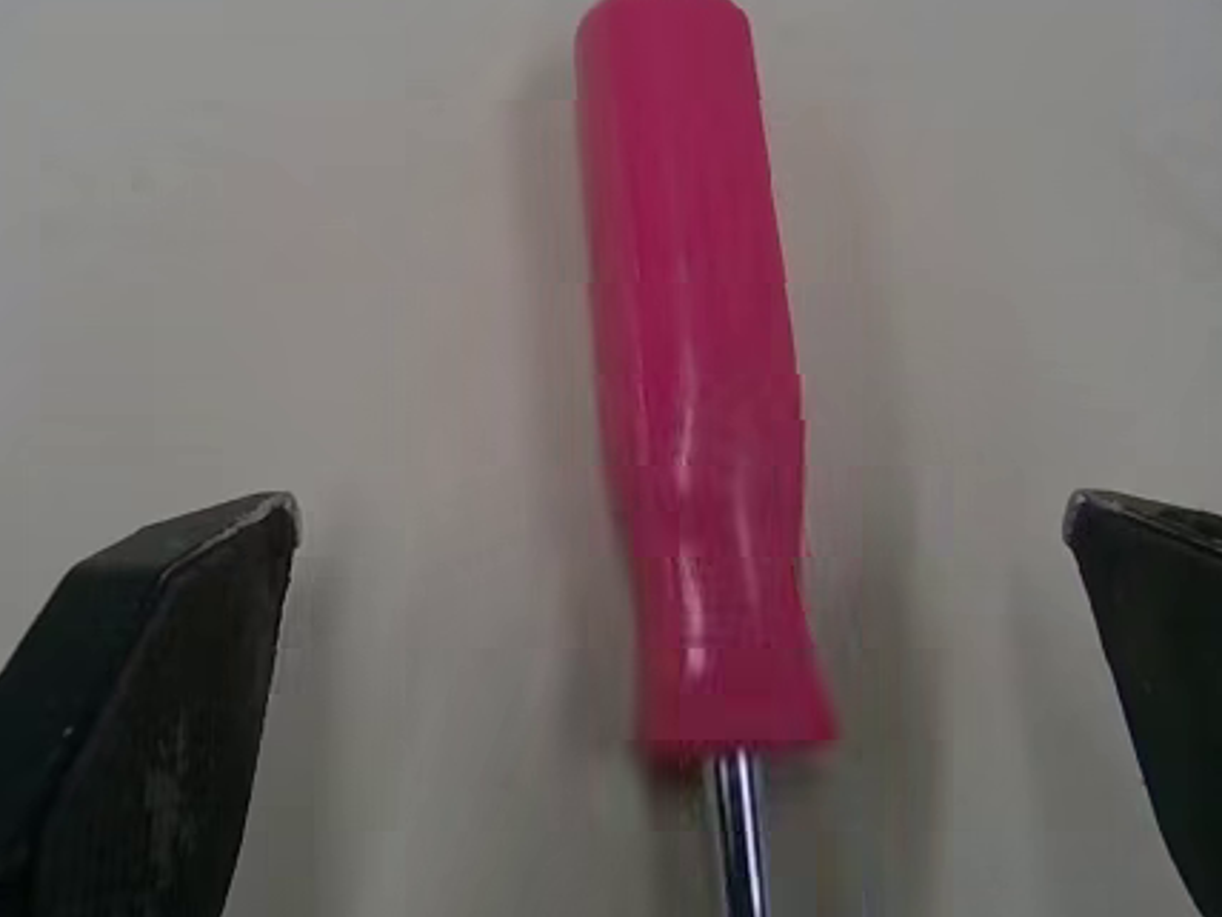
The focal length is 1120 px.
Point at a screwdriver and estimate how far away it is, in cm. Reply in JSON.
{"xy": [700, 449], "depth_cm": 11.1}
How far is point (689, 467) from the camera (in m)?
0.111
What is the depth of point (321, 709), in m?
0.113
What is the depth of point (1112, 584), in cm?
9.4
